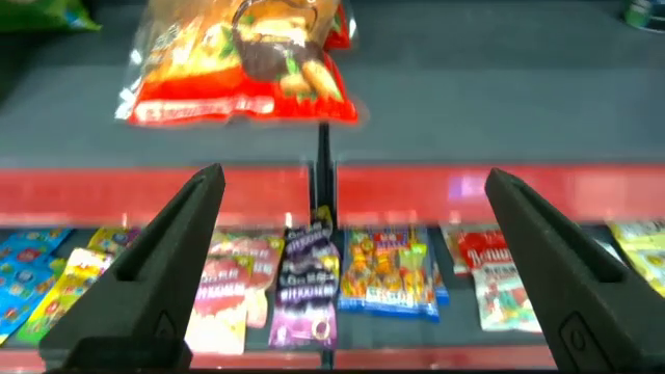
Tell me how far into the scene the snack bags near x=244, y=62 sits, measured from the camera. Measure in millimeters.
Around 220 mm.
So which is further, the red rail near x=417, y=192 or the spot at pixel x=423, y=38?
Probably the spot at pixel x=423, y=38.
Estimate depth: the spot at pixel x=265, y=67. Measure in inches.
I'd say 8.7 in.
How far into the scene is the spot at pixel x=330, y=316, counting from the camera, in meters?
The camera is 0.505 m from the spot at pixel x=330, y=316.
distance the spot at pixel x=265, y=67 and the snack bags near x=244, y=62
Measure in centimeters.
Around 1.3 cm, point to point.
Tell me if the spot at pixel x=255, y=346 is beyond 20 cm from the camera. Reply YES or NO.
YES
